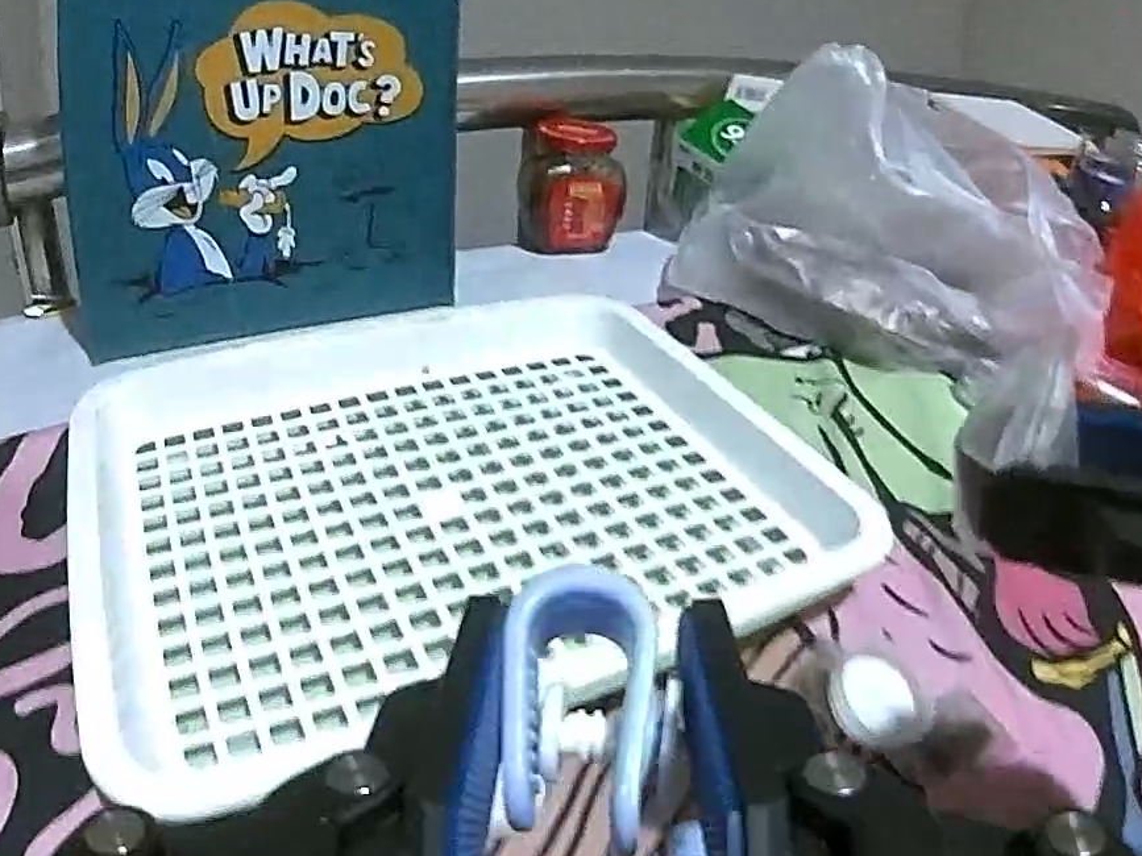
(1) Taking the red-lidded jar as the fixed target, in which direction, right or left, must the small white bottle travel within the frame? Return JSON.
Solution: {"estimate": "left"}
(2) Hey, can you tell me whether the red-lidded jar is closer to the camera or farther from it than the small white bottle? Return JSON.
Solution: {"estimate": "farther"}
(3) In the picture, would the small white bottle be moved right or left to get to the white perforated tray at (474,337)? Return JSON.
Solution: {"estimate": "left"}
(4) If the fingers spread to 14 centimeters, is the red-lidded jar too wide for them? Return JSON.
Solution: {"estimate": false}
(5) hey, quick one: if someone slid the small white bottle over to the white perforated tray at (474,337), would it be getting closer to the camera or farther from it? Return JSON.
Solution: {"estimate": "farther"}
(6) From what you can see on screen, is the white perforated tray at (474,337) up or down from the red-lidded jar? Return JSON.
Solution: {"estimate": "down"}
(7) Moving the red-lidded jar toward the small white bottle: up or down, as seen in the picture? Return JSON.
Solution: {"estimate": "down"}
